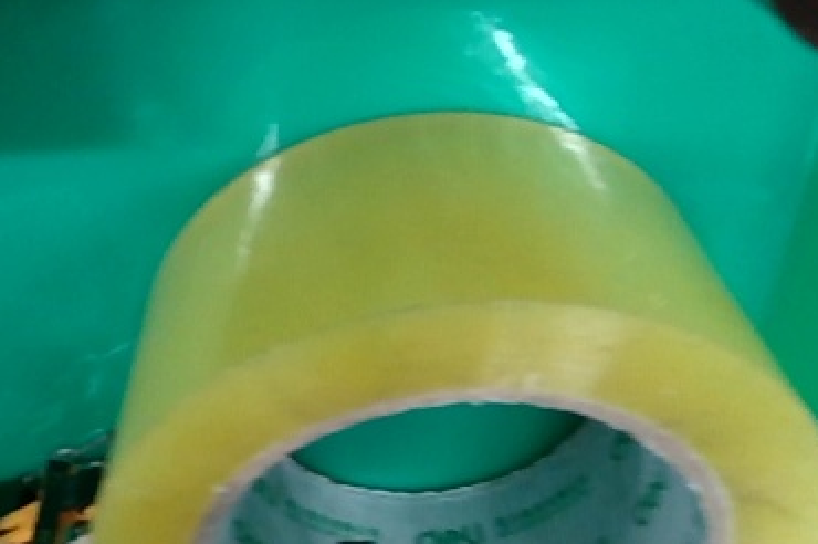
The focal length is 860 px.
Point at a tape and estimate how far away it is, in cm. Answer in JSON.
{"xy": [399, 266], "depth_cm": 10.5}
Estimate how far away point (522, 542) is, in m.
0.171
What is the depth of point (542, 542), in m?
0.168
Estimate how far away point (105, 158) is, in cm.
14.0
